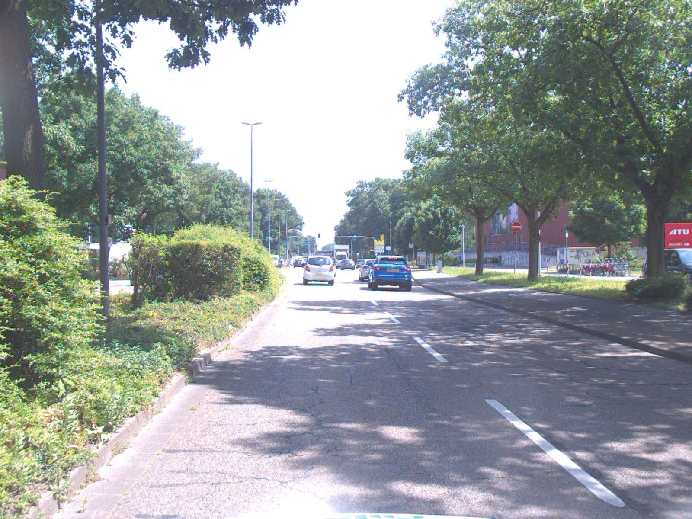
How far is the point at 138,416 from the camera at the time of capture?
19.6 ft

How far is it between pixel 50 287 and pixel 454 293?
23668 mm

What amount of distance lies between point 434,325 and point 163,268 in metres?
7.04

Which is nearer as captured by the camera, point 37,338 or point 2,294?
point 2,294

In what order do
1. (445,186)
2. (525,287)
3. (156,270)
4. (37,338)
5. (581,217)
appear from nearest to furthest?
(37,338) → (156,270) → (525,287) → (445,186) → (581,217)

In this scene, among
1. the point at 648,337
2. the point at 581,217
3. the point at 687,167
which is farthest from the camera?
the point at 581,217

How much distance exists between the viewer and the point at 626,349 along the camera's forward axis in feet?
38.3

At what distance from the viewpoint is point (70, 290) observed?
20.2 ft

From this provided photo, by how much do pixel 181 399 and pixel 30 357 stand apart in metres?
2.16

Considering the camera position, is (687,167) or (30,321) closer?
(30,321)

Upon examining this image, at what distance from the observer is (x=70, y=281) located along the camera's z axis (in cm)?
608

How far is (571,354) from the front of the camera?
1105cm

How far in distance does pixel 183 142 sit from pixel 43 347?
5726 centimetres

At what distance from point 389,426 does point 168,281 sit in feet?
42.2

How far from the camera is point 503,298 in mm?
23320

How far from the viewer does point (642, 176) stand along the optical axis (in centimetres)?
2050

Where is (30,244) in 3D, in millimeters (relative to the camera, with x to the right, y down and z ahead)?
(-2608, -122, 5713)

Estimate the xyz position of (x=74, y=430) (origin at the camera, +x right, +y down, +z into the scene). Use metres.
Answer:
(-1.87, 1.12, 4.77)

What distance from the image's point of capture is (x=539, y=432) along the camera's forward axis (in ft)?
20.3

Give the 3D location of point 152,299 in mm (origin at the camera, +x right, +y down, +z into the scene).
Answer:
(-4997, 978, 17964)

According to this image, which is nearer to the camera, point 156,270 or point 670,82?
point 670,82

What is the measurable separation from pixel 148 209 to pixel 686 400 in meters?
55.6

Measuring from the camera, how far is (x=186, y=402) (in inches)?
283
